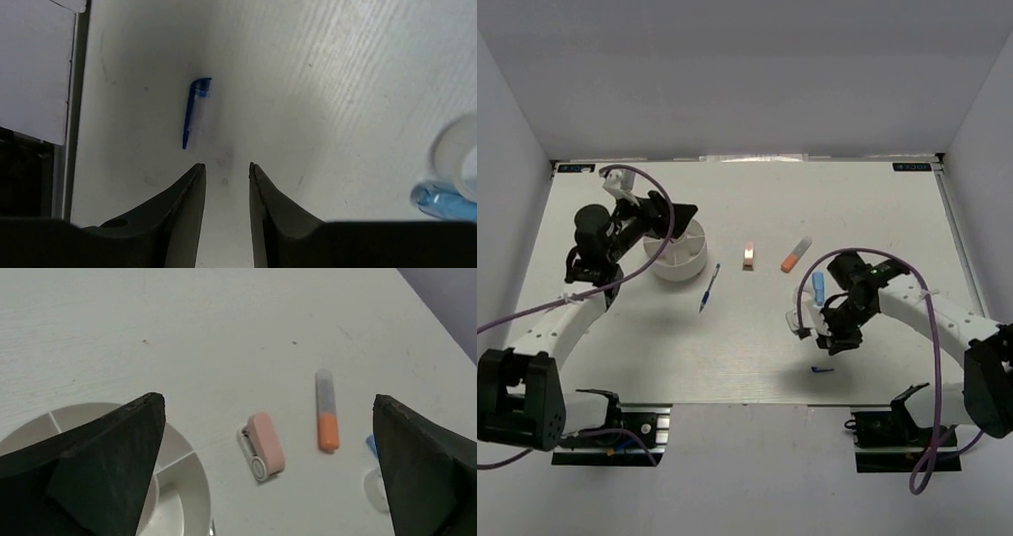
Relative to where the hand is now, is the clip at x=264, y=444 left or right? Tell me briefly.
I'd say left.
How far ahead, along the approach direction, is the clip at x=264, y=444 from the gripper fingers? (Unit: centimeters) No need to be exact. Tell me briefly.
10 cm from the fingertips.
